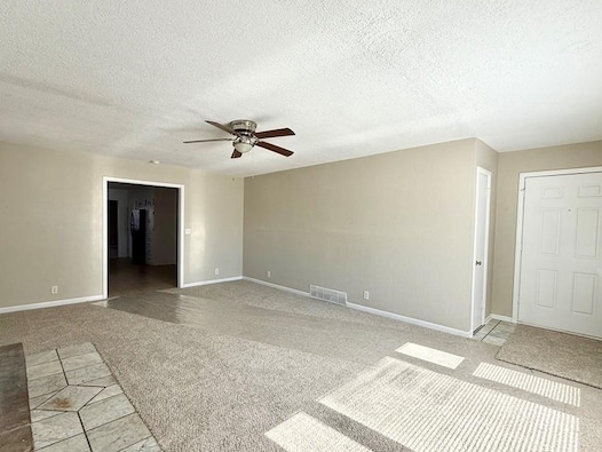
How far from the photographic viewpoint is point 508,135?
3.72m

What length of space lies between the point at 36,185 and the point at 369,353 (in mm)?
5228

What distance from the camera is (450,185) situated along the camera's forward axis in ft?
13.1

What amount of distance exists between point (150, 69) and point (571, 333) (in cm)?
546

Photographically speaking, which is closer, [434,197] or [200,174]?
[434,197]

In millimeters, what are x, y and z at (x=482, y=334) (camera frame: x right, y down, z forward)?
(2266, 1376, 3939)

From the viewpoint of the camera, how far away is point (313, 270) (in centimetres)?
566

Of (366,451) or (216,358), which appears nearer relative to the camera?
(366,451)

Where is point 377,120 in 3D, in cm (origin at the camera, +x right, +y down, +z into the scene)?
(77, -108, 322)

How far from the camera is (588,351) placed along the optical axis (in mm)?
3510

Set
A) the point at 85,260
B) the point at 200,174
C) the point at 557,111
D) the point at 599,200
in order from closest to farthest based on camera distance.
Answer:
1. the point at 557,111
2. the point at 599,200
3. the point at 85,260
4. the point at 200,174

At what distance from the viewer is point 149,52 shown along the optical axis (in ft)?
6.27

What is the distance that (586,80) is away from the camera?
2331 mm

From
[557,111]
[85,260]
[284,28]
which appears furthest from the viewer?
[85,260]

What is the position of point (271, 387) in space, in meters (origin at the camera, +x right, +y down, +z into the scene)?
(-0.25, 1.35, 2.49)

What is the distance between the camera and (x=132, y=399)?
222 cm

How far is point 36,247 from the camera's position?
435cm

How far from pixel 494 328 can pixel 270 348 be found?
3.03 metres

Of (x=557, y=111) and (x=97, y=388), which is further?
(x=557, y=111)

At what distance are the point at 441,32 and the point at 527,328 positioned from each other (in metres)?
4.08

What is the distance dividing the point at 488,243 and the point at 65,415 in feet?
16.3

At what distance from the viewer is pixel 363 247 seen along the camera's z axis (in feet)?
16.1

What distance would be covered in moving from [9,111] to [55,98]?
803mm
